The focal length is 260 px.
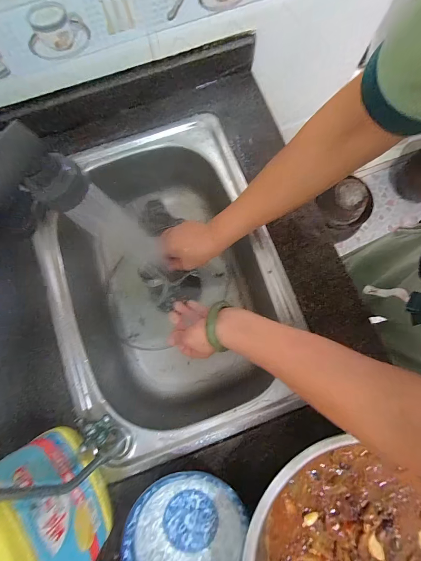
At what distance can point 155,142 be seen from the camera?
0.463 m

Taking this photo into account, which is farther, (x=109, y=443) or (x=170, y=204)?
(x=170, y=204)

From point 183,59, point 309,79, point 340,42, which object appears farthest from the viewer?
point 309,79

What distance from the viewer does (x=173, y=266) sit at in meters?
0.444

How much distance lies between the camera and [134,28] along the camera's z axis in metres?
0.376

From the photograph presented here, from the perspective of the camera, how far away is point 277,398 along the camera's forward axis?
382 mm

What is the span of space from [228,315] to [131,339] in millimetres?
261

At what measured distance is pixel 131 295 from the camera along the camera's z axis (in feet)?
1.806

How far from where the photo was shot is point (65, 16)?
332 mm

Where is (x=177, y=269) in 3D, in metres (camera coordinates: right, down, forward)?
(-0.055, -0.018, 0.446)

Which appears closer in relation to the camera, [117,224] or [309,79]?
[117,224]

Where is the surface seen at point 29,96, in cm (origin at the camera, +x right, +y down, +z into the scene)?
(-27.7, -28.1, 40.4)

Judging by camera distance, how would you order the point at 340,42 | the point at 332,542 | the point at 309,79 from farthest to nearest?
the point at 309,79 → the point at 340,42 → the point at 332,542

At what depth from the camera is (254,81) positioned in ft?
1.592

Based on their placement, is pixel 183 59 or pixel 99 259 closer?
pixel 183 59

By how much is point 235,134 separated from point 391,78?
1.019ft

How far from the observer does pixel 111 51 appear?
389 mm

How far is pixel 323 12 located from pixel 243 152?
0.283m

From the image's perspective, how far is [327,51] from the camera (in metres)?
0.545

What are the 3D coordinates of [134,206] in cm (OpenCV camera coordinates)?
(-15.9, -15.6, 55.2)

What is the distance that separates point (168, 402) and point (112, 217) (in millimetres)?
376

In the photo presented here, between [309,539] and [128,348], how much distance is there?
39.1 cm

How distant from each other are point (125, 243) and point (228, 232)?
27.4cm
